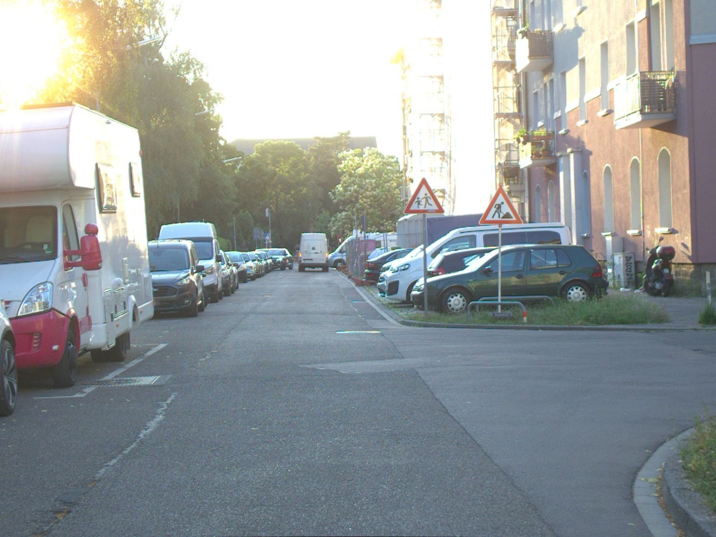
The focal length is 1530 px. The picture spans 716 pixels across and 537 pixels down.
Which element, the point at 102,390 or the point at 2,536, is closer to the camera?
the point at 2,536

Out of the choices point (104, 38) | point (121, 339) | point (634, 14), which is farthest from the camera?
point (634, 14)

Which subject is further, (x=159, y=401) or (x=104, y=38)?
(x=104, y=38)

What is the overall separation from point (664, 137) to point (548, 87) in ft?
66.8

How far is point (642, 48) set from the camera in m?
41.5

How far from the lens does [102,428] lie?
43.5 feet

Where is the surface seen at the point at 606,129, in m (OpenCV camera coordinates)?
(7.55, -4.19, 46.65)

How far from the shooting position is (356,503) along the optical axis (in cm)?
916

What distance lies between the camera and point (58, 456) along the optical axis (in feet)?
37.6

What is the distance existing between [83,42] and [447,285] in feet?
29.1

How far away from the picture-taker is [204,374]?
61.5 feet

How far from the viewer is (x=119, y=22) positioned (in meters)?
32.9

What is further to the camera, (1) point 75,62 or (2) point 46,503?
(1) point 75,62

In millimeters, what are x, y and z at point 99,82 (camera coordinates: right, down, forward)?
(-5431, -3894, 32144)

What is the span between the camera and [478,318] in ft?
98.6

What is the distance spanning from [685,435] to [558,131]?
44.7 meters

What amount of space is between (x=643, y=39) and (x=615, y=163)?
5.01 metres

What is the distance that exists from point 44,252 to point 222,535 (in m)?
10.3

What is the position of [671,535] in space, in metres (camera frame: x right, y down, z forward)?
(1.67, 1.41, 8.19)

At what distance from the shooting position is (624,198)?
148 feet

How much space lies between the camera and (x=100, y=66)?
105 feet

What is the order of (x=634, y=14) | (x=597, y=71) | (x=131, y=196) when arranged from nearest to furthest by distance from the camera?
(x=131, y=196) → (x=634, y=14) → (x=597, y=71)

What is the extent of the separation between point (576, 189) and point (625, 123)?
24.2 ft
